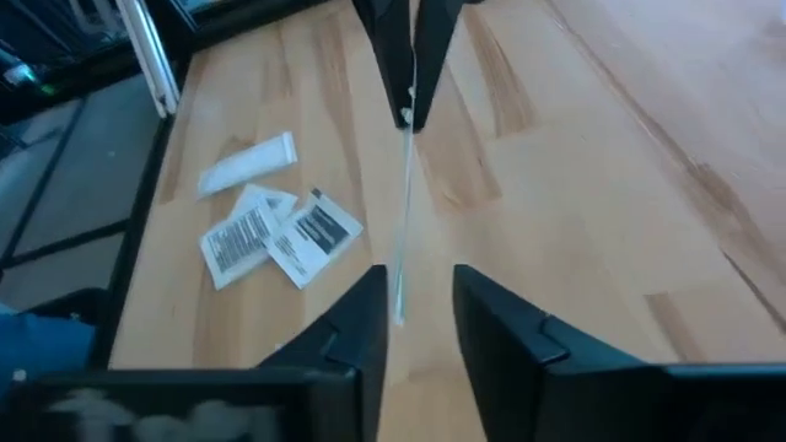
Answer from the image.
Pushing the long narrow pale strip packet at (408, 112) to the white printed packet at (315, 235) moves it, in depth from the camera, farther
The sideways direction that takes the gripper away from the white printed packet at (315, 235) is right.
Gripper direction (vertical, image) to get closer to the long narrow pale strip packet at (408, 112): up.
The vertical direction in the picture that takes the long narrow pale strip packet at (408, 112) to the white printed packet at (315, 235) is down.
